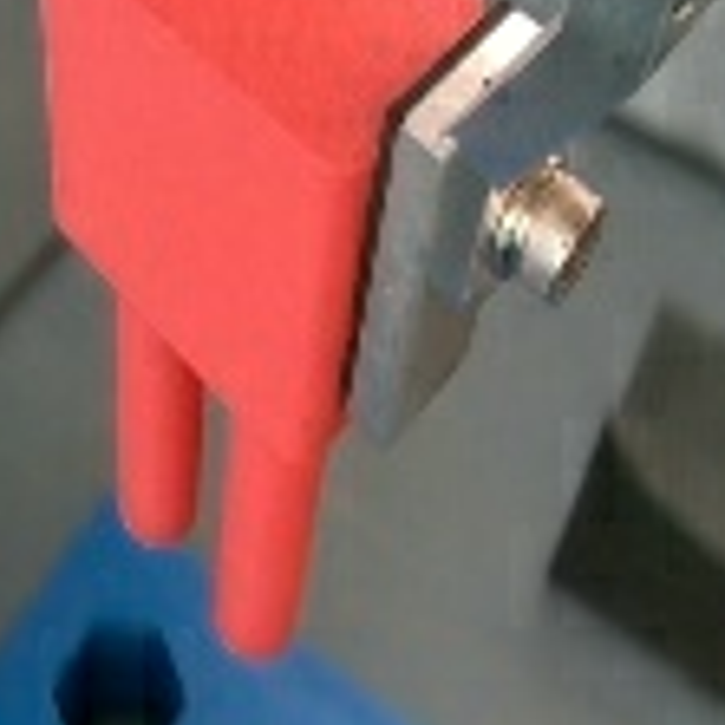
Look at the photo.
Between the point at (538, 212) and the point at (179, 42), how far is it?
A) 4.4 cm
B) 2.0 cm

A)

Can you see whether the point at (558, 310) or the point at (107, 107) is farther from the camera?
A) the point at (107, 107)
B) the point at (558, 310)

B)

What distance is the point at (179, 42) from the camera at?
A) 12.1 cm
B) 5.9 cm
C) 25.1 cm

A)

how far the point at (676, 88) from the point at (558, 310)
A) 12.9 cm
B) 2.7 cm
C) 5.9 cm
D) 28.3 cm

A)

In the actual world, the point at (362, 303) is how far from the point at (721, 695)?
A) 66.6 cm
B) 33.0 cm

B)

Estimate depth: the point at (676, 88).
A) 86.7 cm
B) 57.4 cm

B)

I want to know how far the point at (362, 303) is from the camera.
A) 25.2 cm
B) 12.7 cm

B)

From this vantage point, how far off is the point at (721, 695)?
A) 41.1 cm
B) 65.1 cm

A)

